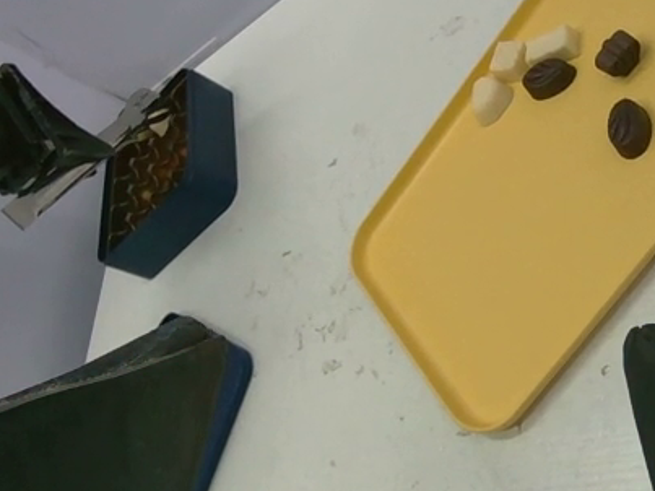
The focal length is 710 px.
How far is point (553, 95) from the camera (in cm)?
47.8
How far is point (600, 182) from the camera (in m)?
0.428
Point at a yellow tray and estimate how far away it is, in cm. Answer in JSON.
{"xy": [512, 233], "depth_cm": 46.3}
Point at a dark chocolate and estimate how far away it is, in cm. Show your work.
Position in the image: (628, 122)
Edges: (629, 99), (629, 158)
Span in the image = 158 - 99 = 59 px
Physical span ≈ 3.4 cm
Depth = focal length * physical span / span in the image = 710 * 3.4 / 59 = 40.9 cm
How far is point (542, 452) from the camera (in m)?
0.395
